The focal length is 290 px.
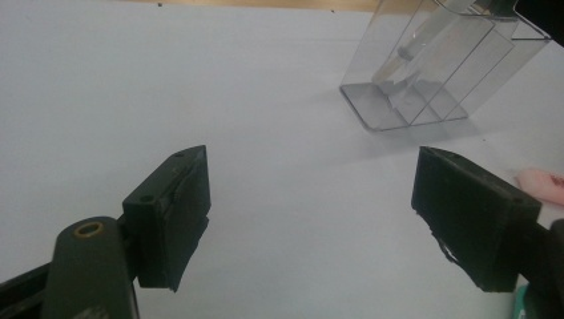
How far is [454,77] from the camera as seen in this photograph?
21.1cm

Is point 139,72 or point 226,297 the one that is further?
point 139,72

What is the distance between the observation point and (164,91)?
0.703 ft

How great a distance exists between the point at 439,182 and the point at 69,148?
191mm

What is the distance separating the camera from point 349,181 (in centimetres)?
20.1

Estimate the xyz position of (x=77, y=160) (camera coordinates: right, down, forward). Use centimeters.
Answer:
(-11.8, 0.0, 16.5)

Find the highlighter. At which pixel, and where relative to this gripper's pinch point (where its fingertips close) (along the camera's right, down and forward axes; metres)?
(542, 186), offset (0.195, 0.019, 0.114)

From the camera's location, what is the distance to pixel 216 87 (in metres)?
0.23

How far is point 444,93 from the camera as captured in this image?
22.6cm

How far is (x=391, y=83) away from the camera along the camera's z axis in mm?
212

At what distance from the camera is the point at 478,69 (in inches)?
8.40

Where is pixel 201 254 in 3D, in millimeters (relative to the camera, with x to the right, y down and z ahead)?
(-42, 49, 149)

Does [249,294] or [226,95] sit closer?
[249,294]

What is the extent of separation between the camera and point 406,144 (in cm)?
23.9

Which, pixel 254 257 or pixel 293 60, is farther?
pixel 293 60

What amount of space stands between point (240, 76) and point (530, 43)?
0.22 metres

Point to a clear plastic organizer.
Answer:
(432, 73)

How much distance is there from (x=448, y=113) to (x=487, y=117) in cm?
6.8

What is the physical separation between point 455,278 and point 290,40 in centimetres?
25.0
